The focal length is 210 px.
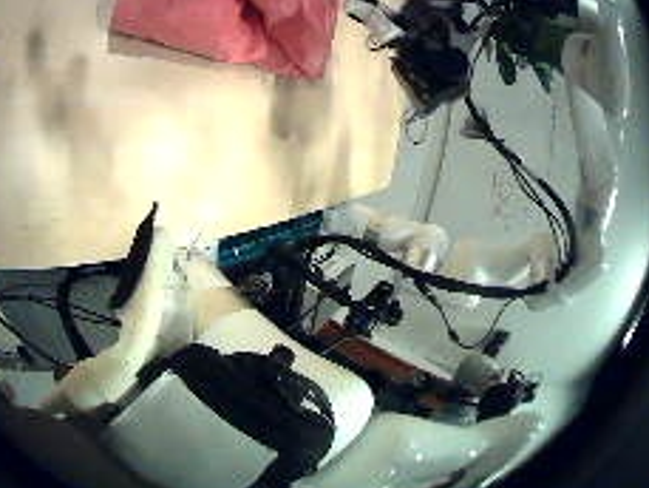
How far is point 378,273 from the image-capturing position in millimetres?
1609

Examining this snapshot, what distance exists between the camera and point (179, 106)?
0.522 ft

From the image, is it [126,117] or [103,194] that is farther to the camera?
[103,194]

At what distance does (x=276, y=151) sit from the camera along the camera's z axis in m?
0.308

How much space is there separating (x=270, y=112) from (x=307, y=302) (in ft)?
4.136

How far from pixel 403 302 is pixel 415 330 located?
0.904ft

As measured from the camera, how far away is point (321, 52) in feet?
0.767

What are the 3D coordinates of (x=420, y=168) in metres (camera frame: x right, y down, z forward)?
(0.587, -0.399, 1.197)

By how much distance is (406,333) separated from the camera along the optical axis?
1645 millimetres

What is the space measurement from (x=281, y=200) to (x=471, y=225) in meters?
1.210

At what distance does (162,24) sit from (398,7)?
819mm

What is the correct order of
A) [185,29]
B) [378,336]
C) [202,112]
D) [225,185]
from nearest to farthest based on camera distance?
[185,29]
[202,112]
[225,185]
[378,336]

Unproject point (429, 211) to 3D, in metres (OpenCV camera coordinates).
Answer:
(0.636, -0.155, 1.271)

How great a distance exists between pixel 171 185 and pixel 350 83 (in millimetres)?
415

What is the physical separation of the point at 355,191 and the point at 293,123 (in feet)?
1.151

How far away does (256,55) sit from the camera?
16.4 cm

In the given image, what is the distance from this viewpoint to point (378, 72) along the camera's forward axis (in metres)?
0.465

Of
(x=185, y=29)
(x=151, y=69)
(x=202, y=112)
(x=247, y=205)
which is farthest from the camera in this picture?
(x=247, y=205)

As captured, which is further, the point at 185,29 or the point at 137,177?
the point at 137,177

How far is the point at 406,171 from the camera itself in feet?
4.089

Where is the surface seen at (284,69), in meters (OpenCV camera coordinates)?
(-0.046, -0.226, 0.216)

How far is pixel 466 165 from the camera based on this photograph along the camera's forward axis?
1.050 meters

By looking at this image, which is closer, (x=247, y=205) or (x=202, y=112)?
(x=202, y=112)
